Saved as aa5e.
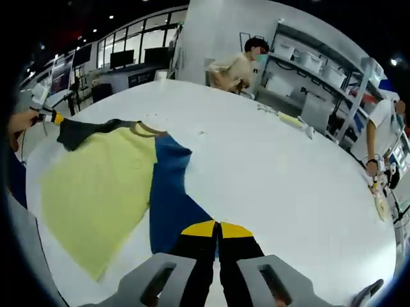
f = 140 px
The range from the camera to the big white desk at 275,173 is 13.5 inches.
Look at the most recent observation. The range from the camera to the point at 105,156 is 10.8 inches.
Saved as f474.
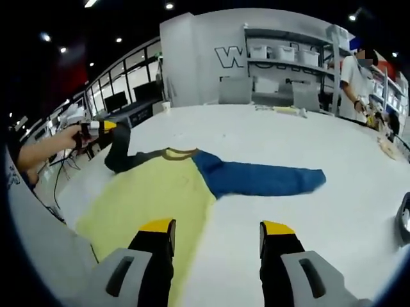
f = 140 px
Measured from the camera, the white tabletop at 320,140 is 13.6 inches away.
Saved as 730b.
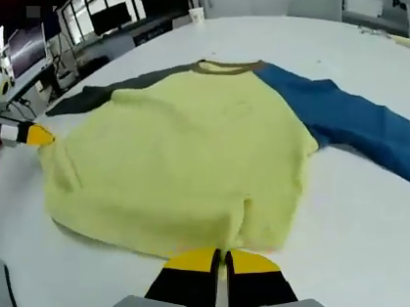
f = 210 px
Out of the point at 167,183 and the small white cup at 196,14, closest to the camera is the point at 167,183.
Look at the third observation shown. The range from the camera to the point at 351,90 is 9.5 inches.
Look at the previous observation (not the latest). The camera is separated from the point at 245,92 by 29.6 inches.
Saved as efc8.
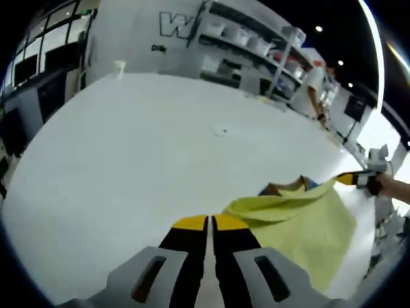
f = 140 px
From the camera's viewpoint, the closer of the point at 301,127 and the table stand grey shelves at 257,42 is the point at 301,127.
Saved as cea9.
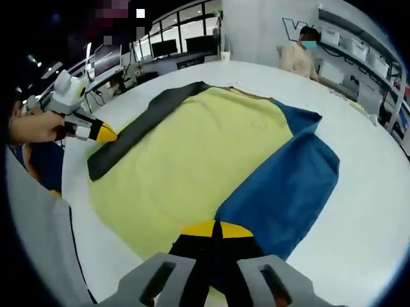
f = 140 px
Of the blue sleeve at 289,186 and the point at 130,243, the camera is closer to the point at 130,243.
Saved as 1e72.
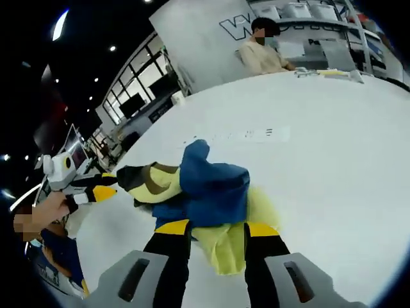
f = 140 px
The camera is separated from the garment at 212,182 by 5.5 inches.
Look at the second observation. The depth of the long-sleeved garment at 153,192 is 10.1 inches.
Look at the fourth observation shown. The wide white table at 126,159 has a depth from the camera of 7.4 inches.
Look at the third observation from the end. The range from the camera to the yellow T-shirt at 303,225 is 6.5 inches.
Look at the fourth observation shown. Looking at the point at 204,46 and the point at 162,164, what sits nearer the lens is the point at 162,164.
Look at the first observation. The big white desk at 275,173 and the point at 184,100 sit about 20.6 inches from each other.
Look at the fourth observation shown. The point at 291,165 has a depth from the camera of 12.2 inches.
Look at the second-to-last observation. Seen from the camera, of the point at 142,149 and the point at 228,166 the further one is the point at 142,149.
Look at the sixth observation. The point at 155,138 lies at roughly 21.9 inches from the camera.
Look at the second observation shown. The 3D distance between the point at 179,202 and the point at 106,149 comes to 16.4 inches.
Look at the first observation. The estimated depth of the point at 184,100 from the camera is 23.9 inches.
